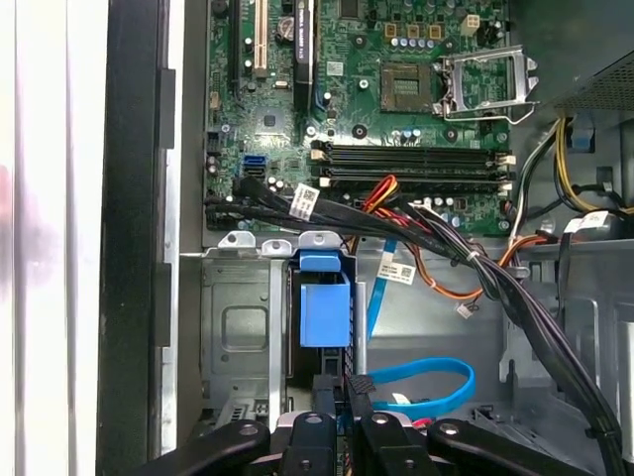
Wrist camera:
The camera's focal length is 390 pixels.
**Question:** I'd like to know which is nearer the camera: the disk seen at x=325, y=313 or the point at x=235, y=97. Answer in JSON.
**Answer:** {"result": "disk seen at x=325, y=313"}

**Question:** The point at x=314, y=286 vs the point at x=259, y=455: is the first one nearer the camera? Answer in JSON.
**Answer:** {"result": false}

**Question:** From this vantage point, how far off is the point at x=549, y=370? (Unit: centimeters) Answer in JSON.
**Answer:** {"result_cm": 20.5}

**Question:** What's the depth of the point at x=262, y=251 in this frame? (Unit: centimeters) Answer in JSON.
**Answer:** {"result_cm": 16.3}

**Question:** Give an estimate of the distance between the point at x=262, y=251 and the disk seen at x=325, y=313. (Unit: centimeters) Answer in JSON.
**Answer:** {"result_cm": 3.7}

